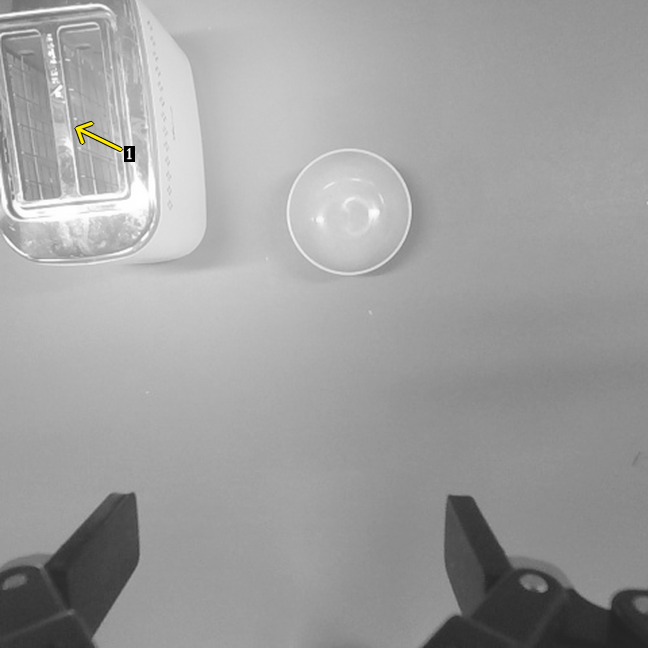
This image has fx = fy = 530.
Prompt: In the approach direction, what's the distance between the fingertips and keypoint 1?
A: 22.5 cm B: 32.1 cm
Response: B: 32.1 cm

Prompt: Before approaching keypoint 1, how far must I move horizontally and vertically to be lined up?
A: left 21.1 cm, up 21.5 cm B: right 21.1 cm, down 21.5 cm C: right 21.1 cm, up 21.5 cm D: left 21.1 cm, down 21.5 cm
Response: A: left 21.1 cm, up 21.5 cm

